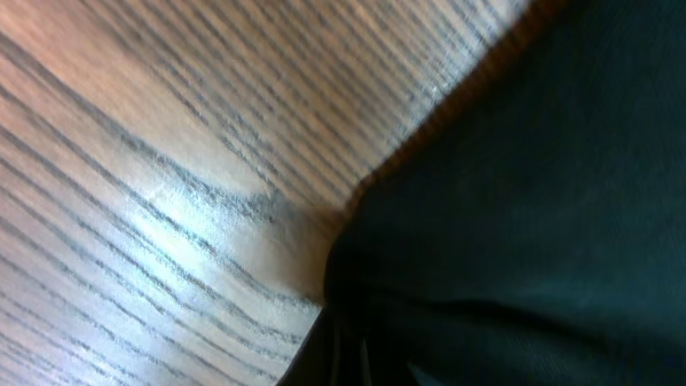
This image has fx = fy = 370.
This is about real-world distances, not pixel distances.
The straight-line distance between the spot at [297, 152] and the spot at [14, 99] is 63 millimeters.
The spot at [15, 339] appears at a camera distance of 103 millimeters.
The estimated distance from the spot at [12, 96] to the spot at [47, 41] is 15 millimeters.
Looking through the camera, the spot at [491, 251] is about 88 millimeters away.
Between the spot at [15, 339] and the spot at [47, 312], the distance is 14 millimeters.
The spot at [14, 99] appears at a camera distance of 83 millimeters.
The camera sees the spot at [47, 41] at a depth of 79 millimeters.
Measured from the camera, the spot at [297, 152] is 86 millimeters away.
